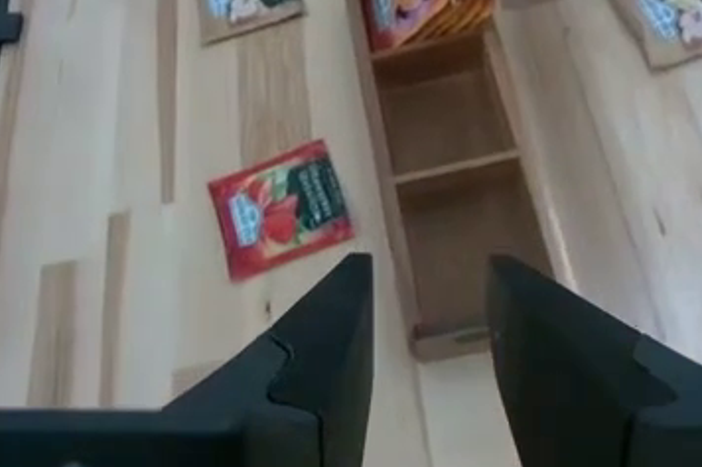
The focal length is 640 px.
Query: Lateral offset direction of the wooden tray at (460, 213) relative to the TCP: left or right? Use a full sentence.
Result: For alignment with the wooden tray at (460, 213), the direction of travel is right.
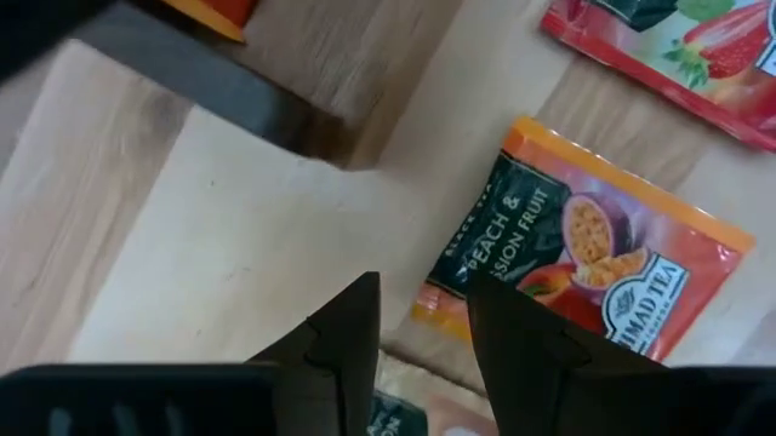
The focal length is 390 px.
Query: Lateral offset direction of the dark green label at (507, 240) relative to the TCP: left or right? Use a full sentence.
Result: For alignment with the dark green label at (507, 240), the direction of travel is right.
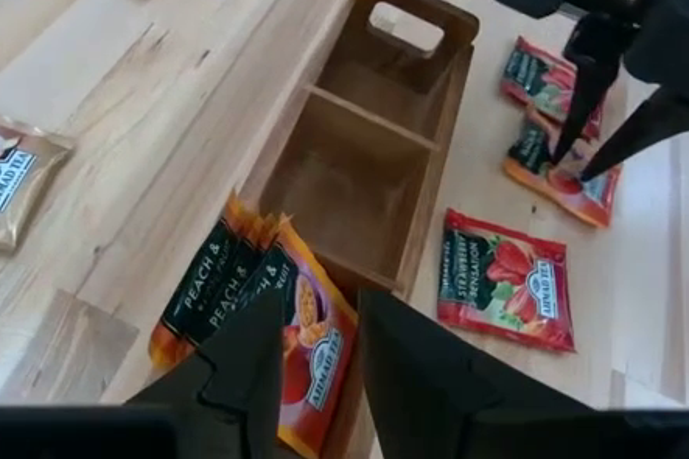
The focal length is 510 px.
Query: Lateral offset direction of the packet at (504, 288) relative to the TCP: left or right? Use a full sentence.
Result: For alignment with the packet at (504, 288), the direction of travel is right.
